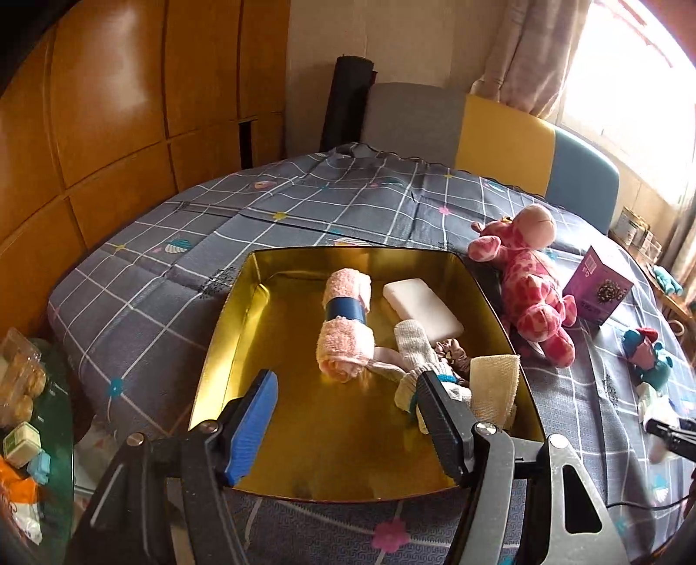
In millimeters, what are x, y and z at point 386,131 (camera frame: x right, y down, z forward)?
(158, -663, 870)

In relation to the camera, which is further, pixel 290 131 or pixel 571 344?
pixel 290 131

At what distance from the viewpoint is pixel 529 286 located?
26.2cm

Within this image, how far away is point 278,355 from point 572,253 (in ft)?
2.473

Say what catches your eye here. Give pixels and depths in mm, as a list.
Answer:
- tray [226, 321]: 250 mm

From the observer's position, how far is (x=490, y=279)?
0.395 m

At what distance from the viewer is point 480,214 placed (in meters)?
0.577

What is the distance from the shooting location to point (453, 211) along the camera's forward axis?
0.580 meters

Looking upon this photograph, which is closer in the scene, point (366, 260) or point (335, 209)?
point (366, 260)

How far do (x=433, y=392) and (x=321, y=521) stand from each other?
15.5cm

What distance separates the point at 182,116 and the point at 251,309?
0.827 m

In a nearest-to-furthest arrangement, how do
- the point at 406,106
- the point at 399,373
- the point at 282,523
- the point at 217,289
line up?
the point at 282,523 → the point at 399,373 → the point at 217,289 → the point at 406,106

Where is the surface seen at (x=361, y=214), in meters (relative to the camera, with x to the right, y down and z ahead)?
(0.031, -0.178, 0.513)

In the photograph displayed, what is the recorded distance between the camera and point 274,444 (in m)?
0.201

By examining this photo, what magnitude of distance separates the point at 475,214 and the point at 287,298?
0.508 meters

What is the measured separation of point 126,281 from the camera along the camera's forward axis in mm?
341

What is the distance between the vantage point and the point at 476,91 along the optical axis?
765mm

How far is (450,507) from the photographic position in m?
0.161
